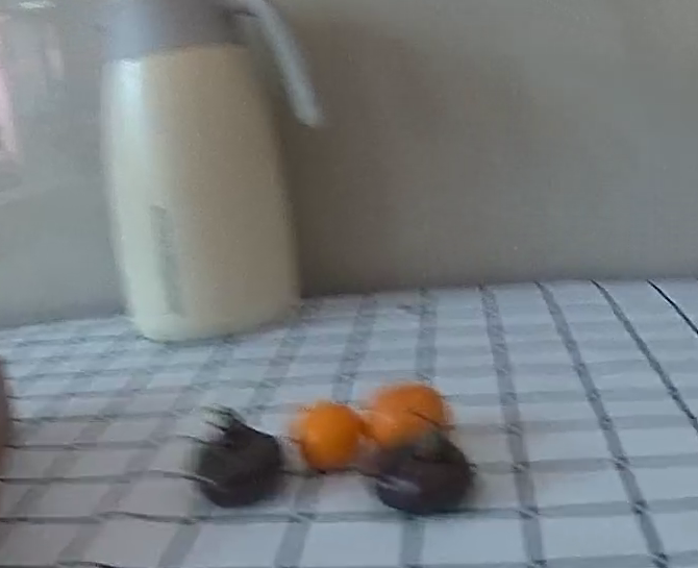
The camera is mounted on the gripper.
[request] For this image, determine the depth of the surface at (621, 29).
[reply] Roughly 59.8 cm
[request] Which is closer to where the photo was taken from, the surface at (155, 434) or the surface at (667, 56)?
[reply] The surface at (155, 434)
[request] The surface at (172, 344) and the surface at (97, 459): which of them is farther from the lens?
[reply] The surface at (172, 344)
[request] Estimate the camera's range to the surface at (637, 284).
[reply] Roughly 61.8 cm
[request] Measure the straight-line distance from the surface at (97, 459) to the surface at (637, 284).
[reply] Roughly 44.8 cm
